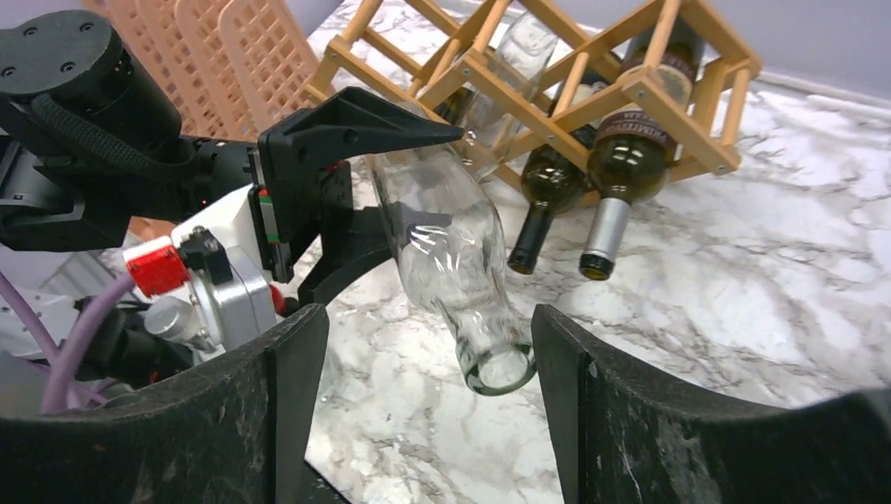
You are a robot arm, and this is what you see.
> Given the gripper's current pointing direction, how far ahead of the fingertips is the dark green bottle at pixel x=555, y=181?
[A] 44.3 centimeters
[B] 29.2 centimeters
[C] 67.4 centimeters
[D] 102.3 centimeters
B
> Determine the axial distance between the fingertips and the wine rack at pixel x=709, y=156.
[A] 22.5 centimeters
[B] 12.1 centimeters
A
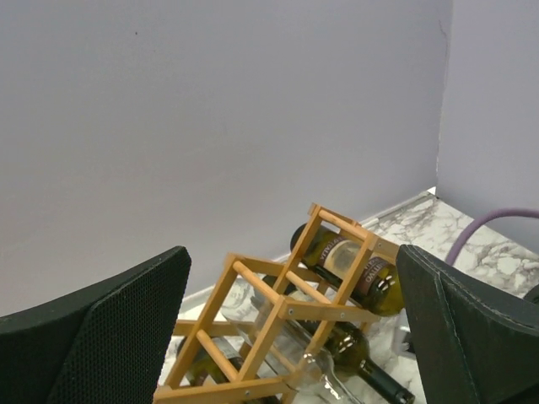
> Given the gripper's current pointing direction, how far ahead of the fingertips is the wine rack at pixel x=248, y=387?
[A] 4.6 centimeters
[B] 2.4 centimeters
B
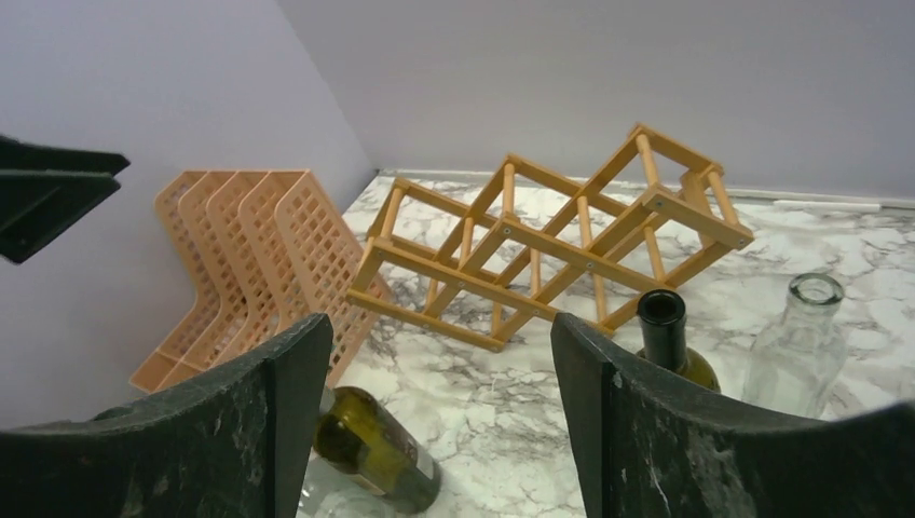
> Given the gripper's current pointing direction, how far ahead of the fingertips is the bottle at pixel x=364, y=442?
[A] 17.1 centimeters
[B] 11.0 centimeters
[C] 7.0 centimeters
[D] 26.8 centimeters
C
